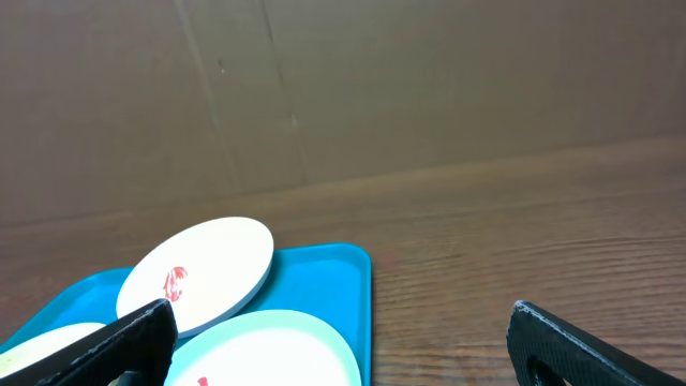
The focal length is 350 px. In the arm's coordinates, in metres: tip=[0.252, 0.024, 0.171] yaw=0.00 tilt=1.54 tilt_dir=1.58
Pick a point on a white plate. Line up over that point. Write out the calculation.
White plate: at (198, 272)
Spot straight below the gripper: below the picture
Error right in the picture: about -0.219 m
Error up in the picture: about 0.274 m
Picture right, in the arm's axes = (cos(yaw), sin(yaw)) = (cos(0.00), sin(0.00)) = (1.000, 0.000)
Picture up, in the arm's axes = (-sin(yaw), cos(yaw)) = (0.000, 1.000)
Move = error right * picture right + error up * picture up = -0.219 * (1.000, 0.000) + 0.274 * (0.000, 1.000) = (-0.219, 0.274) m
Goal = tip + move = (0.252, 0.024) + (-0.219, 0.274) = (0.033, 0.298) m
Length of the move = sqrt((-0.219)^2 + 0.274^2) = 0.351 m
Already lined up (within 0.02 m)? 0.351 >= 0.02, so no
